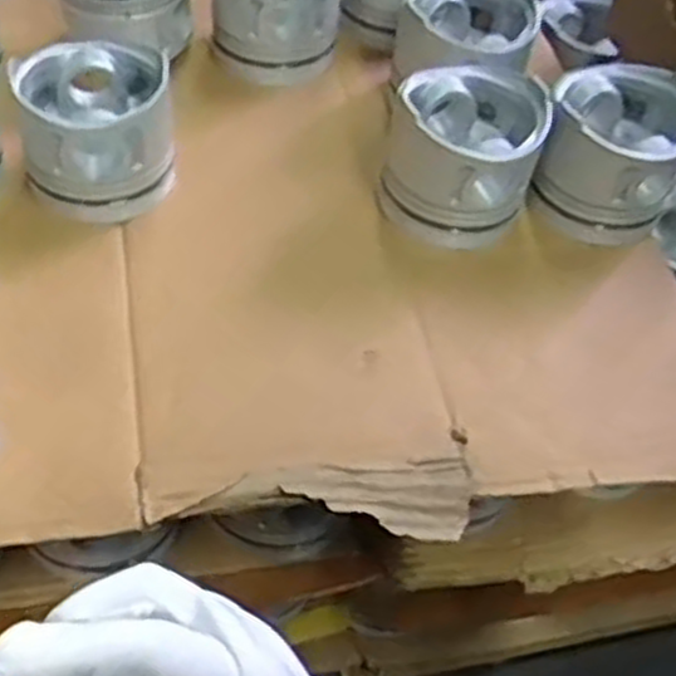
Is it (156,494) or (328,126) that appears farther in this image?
(328,126)

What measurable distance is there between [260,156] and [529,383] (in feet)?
0.881

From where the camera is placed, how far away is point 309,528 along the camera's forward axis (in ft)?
2.010

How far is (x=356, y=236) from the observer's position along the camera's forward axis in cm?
70.9

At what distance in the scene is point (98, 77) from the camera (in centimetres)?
70.2

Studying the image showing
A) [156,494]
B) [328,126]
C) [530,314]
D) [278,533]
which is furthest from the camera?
[328,126]

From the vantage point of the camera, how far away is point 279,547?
0.629 m

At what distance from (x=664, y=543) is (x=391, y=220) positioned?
0.953 feet

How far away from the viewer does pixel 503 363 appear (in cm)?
64.3

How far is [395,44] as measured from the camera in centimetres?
83.5

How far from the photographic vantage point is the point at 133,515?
53.0cm

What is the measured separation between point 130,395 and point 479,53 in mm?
357

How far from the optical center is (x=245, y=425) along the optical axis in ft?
1.884

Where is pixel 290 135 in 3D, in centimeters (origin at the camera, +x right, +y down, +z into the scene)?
(-3.7, -15.9, 77.7)

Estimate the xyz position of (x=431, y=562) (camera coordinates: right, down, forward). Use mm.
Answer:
(61, 146, 645)

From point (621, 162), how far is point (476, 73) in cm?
12.0

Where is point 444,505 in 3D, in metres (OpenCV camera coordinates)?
(0.060, 0.094, 0.560)

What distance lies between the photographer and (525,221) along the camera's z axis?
2.336ft

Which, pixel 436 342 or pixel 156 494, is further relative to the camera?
pixel 436 342

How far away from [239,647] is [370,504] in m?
0.239

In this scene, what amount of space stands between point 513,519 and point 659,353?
0.148 metres

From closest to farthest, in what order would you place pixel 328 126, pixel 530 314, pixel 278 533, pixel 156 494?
1. pixel 156 494
2. pixel 278 533
3. pixel 530 314
4. pixel 328 126

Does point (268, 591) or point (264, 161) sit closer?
point (268, 591)
